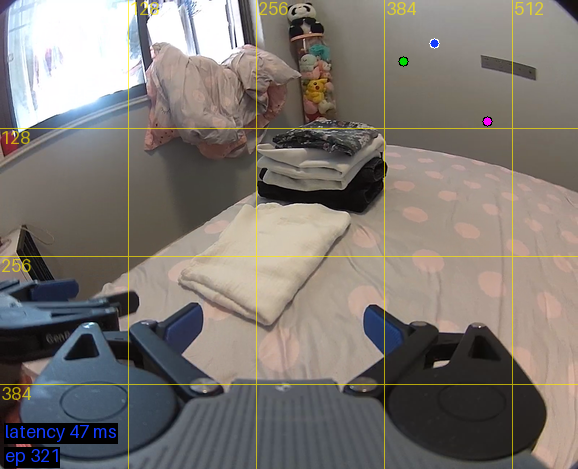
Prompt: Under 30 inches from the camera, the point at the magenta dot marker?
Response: No.

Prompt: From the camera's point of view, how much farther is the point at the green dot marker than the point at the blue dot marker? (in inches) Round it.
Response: 9 inches.

